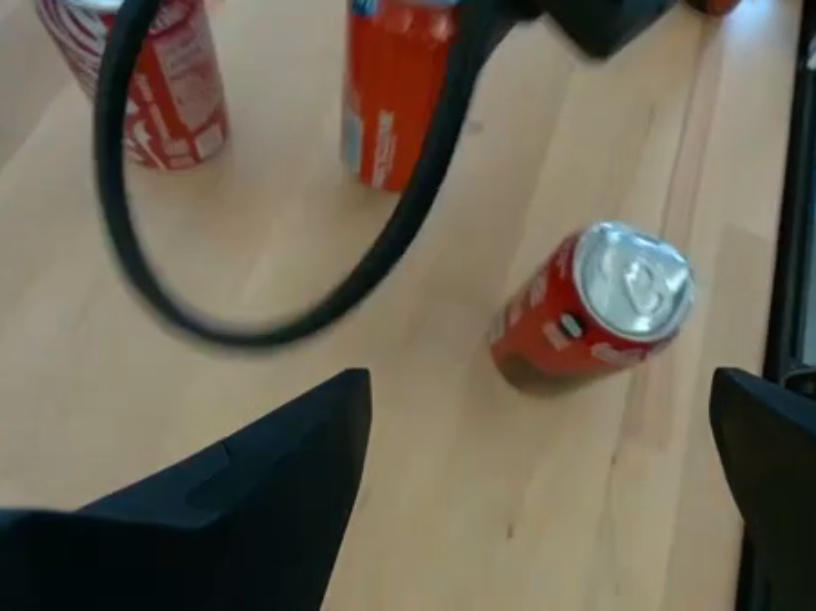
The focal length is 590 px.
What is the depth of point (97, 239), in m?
0.320
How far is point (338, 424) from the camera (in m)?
0.089
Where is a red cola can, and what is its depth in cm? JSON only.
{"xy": [595, 313], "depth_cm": 24.3}
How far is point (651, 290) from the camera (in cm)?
25.1
